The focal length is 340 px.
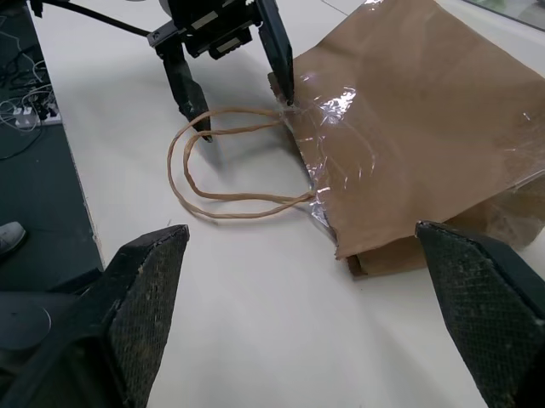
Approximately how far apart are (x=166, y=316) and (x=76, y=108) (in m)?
0.284

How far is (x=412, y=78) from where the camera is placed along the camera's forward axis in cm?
20.6

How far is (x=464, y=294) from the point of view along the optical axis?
77 millimetres

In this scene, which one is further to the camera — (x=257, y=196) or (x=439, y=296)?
(x=257, y=196)

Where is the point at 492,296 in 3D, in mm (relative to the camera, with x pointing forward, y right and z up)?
(67, 45, -18)

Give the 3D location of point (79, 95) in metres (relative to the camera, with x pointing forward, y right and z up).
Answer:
(0.309, -0.177, 0.103)

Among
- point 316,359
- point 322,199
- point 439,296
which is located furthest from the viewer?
point 322,199

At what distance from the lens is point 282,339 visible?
0.552ft

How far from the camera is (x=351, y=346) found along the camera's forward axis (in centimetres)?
16.7

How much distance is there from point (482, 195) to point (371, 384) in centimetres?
10.1

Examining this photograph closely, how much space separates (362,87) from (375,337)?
16.2 cm

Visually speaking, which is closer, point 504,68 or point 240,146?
point 504,68

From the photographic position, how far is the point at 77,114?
291mm

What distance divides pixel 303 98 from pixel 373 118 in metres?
0.058

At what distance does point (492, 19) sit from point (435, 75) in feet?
1.097

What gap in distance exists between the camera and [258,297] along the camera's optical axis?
183mm

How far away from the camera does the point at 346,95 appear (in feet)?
0.770

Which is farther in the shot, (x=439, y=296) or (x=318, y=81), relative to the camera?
(x=318, y=81)

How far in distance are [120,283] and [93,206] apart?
0.185 m

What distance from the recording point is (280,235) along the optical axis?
21.0cm

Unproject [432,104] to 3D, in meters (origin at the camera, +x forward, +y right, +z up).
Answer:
(0.193, 0.095, 0.058)

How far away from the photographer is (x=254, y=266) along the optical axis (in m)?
0.196

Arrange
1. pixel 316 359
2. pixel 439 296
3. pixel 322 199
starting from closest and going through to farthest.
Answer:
1. pixel 439 296
2. pixel 316 359
3. pixel 322 199
